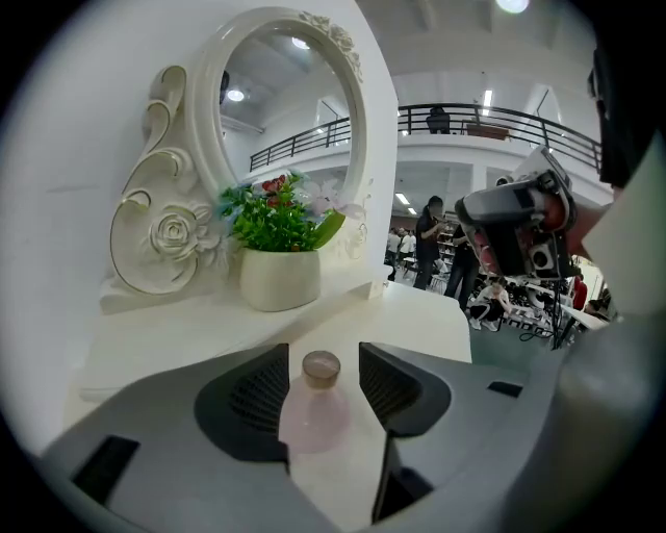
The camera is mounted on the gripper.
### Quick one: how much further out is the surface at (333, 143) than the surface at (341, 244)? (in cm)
270.0 cm.

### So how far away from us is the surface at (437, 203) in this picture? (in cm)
185.4 cm.

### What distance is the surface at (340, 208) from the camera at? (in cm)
19.5 cm.

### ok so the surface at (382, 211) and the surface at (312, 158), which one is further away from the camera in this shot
The surface at (312, 158).

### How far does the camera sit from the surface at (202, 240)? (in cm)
17.9 cm.

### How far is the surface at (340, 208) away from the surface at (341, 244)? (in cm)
29.3 cm.

